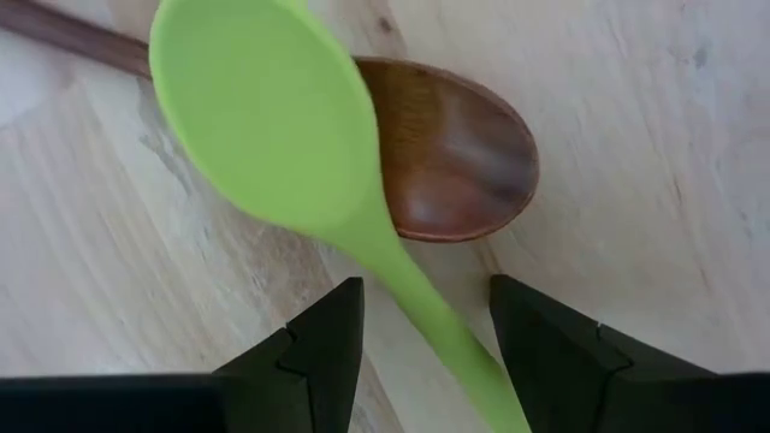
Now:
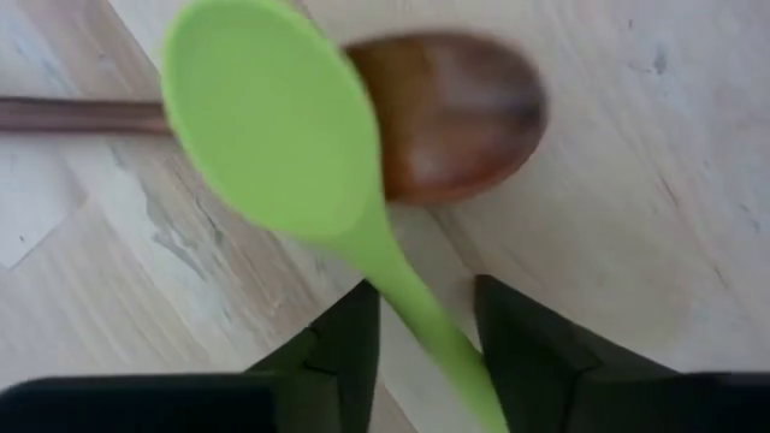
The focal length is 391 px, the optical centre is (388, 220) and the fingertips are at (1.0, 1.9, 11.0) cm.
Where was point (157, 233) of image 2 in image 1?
[146, 135]
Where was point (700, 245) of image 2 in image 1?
[693, 247]
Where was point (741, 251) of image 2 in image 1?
[730, 259]
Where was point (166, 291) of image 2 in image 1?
[147, 200]
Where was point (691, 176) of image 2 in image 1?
[701, 177]
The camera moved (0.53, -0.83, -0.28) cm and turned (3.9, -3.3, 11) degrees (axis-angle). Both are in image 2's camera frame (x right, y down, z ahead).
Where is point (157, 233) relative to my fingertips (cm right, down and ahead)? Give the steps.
In image 1: (146, 135)
Lens distortion: small
Corrected for the turn = (146, 135) rotated by (-3.9, 3.3, -11) degrees = (169, 208)
Parallax in y = 208 - 233 = -25 px
Pixels from centre = 208 - 220 = -12 px
Depth = (focal length * move down - pixels from centre * move ahead) / parallax = (391 * (-0.83) - (-12) * (-0.28)) / (-25) = (-324.53 - 3.36) / (-25) = -327.89 / (-25) = 13.1 cm
Right of the camera = (x - centre x) * depth / focal length = (157 - 388) * 13.1 / 391 = -7.7 cm
Down from the camera = (y - centre y) * depth / focal length = (233 - 220) * 13.1 / 391 = 0.4 cm
From the fingertips = (right, down, depth) - fingertips = (-7.7, 0.4, 13.1) - (1.0, 1.9, 11.0) = (-8.7, -1.5, 2.1) cm
Would the fingertips close on that exact spot? no
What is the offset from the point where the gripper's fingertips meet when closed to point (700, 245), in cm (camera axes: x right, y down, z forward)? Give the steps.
In image 1: (693, 247)
Lens distortion: small
Corrected for the turn = (693, 247) rotated by (-3.9, 3.3, -11) degrees = (734, 212)
Parallax in x = 734 - 700 = 34 px
Pixels from centre = 734 - 388 = 346 px
Depth = (focal length * move right - pixels from centre * move ahead) / parallax = (391 * 0.53 - 346 * (-0.28)) / 34 = (207.23 - (-96.88)) / 34 = 304.11 / 34 = 8.9 cm
Right of the camera ≈ 7.3 cm
Down from the camera ≈ 0.6 cm
From the fingertips = (right, down, depth) - fingertips = (7.3, 0.6, 8.9) - (1.0, 1.9, 11.0) = (6.3, -1.3, -2.1) cm
Would the fingertips close on that exact spot? no
